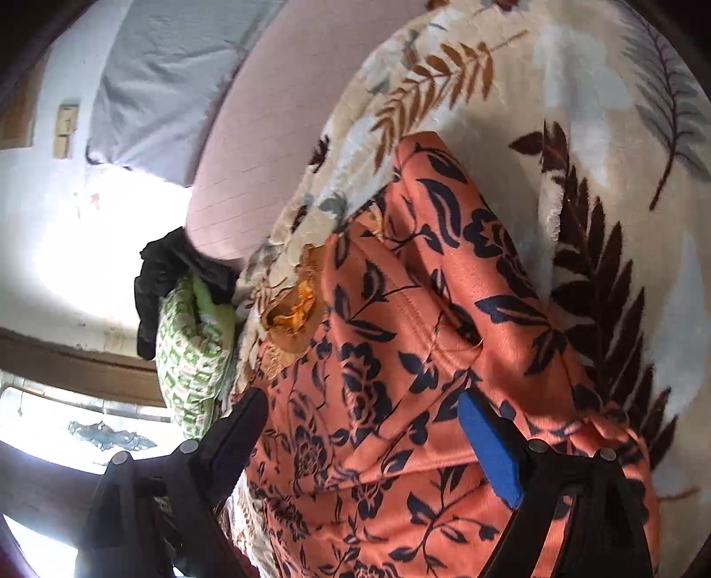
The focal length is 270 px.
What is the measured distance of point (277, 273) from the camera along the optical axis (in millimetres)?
403

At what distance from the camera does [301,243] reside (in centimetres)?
34.4

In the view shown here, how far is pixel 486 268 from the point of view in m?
0.108

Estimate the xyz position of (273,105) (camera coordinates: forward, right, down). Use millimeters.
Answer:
(288, -122, -292)

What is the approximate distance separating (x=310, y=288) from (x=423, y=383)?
176 mm

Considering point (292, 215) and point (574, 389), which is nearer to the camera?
point (574, 389)

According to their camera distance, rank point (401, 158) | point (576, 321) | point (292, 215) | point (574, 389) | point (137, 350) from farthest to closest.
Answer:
point (137, 350), point (292, 215), point (401, 158), point (576, 321), point (574, 389)

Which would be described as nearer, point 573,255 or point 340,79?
point 573,255

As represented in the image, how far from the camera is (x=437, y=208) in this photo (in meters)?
0.127

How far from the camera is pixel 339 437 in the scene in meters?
0.201

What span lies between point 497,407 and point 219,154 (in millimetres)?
488

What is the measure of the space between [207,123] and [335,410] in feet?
1.719

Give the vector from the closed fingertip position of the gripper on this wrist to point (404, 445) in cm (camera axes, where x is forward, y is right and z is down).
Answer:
(1.8, 2.5, 4.1)

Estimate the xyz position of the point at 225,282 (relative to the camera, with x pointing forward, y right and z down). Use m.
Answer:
(0.486, -0.264, -0.061)

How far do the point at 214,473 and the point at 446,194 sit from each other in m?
0.150

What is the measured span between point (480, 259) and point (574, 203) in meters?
0.067

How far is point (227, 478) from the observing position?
0.069 meters

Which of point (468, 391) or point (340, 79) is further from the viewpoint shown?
point (340, 79)

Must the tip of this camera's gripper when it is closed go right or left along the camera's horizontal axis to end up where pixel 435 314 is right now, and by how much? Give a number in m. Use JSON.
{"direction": "right", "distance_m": 0.041}

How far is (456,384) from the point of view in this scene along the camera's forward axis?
5.18 inches

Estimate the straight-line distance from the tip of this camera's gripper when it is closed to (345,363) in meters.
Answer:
0.050

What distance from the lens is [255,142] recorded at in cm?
32.6

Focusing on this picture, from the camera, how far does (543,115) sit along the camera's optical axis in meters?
0.103

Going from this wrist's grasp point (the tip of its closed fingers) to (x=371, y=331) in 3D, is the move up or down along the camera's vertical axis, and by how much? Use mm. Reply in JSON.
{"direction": "up", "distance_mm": 25}

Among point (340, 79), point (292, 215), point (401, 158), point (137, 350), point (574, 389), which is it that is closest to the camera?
point (574, 389)

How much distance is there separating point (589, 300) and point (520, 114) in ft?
0.407

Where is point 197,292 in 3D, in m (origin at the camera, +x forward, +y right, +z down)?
(0.543, -0.372, -0.048)
